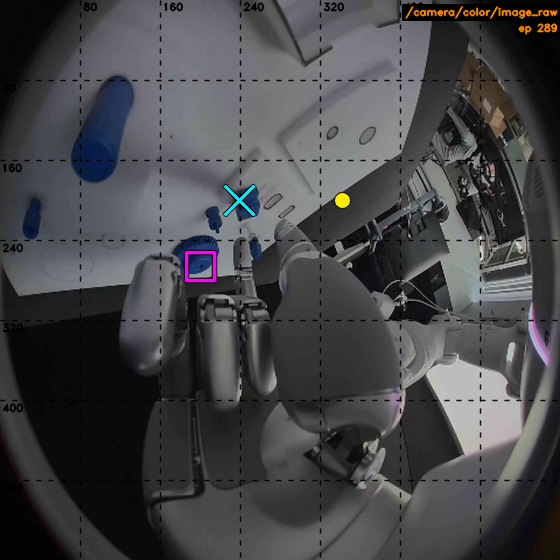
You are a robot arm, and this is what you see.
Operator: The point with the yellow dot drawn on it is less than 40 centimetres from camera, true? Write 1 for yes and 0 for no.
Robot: 1
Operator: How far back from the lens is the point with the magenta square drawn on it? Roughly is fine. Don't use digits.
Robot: nineteen centimetres
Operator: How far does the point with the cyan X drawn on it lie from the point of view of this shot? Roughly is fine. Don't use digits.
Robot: thirteen centimetres
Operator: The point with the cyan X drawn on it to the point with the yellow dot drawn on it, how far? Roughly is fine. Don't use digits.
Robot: twenty-two centimetres
